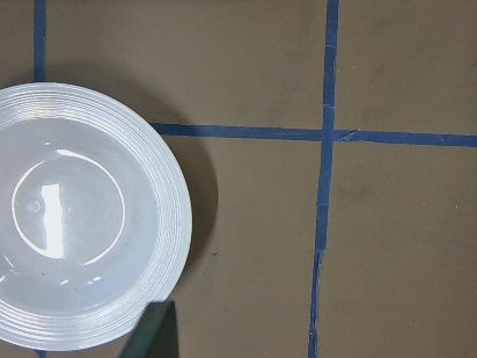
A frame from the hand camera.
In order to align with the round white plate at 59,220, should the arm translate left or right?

left

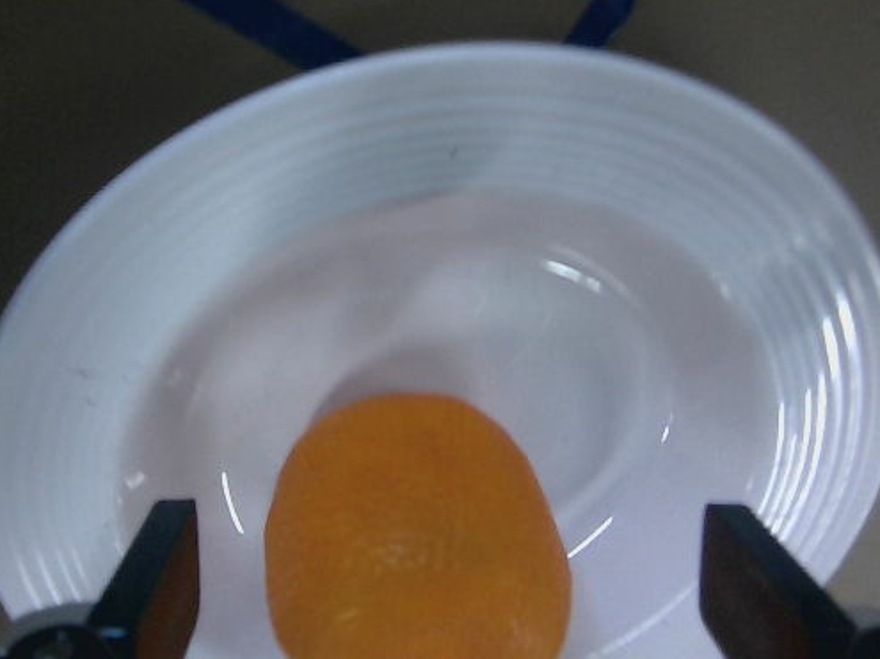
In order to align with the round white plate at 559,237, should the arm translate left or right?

right

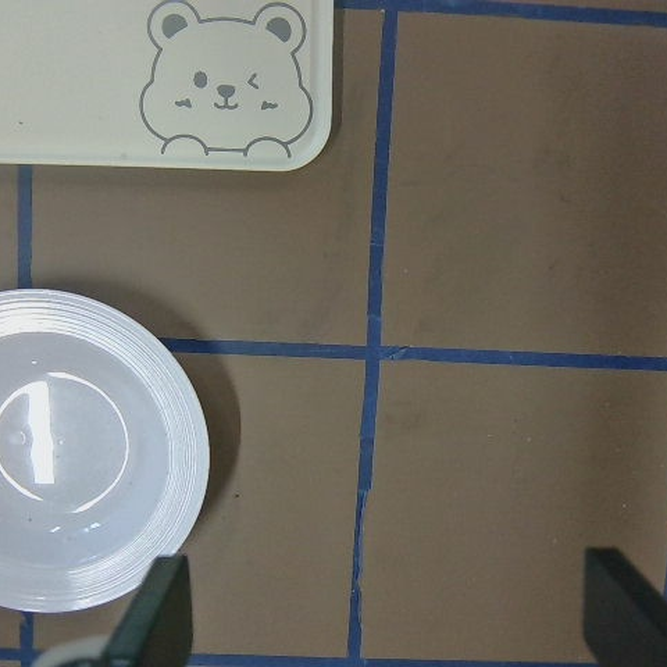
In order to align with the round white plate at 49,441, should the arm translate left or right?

left

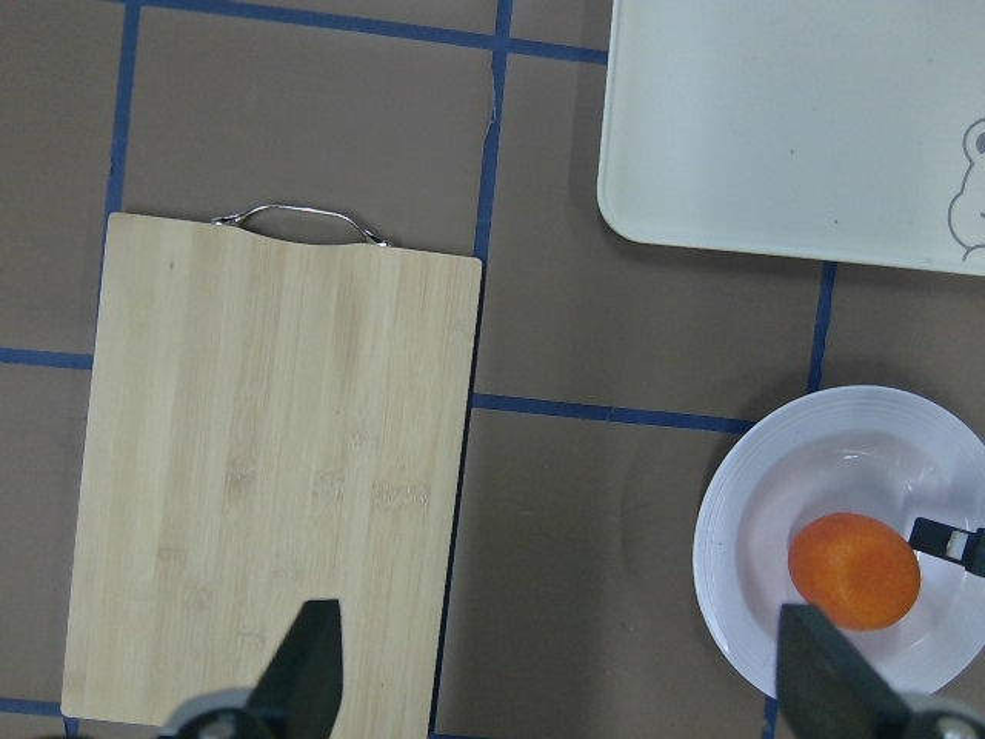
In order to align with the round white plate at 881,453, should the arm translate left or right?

right

